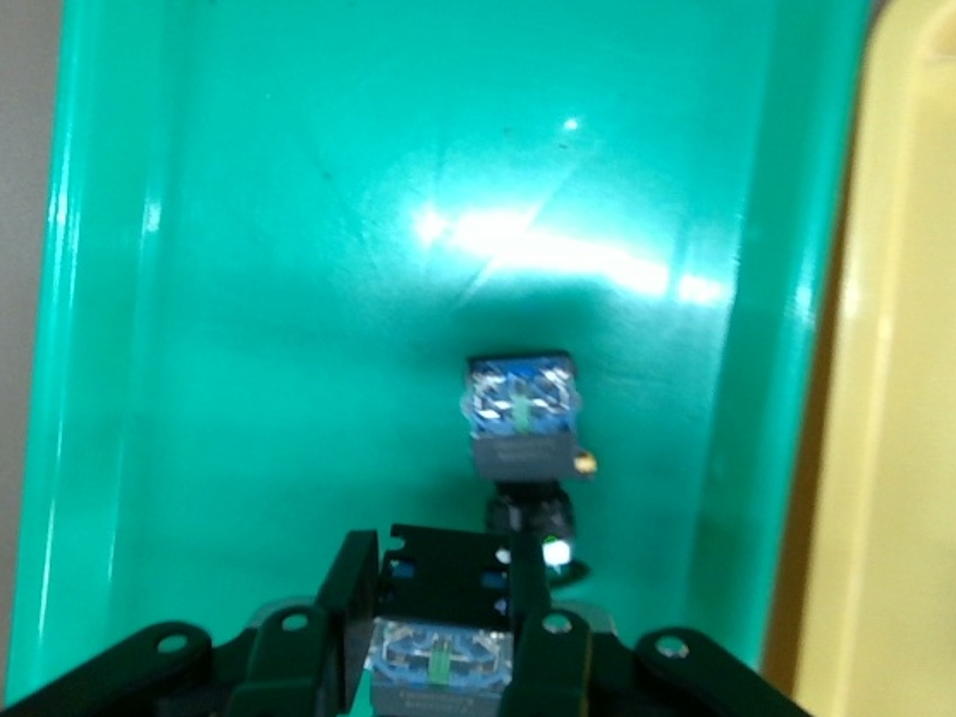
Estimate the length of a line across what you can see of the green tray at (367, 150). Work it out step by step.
True size ~ 25.1 cm
Edge pixels: (42, 307), (819, 307)
Size in pixels = 819 - 42 = 777 px
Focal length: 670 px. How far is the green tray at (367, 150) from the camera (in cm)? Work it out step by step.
Distance = focal length * true size / size in pixels = 670 * 25.1 / 777 = 21.6 cm
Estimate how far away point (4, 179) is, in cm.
24.6
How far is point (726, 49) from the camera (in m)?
0.223
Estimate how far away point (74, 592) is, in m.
0.238
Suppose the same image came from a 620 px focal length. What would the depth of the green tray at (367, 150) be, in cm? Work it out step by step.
Distance = focal length * true size / size in pixels = 620 * 25.1 / 777 = 20.0 cm
